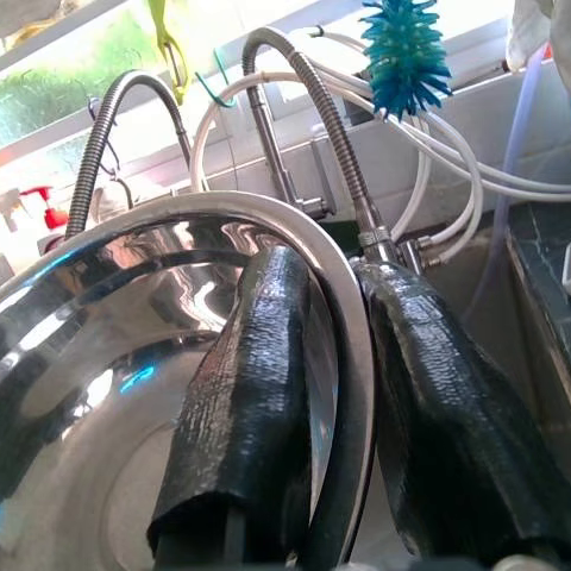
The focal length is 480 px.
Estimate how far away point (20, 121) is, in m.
0.670
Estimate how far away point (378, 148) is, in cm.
47.7
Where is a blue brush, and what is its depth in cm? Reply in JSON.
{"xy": [407, 66], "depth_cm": 31.5}
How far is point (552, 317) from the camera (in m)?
0.261
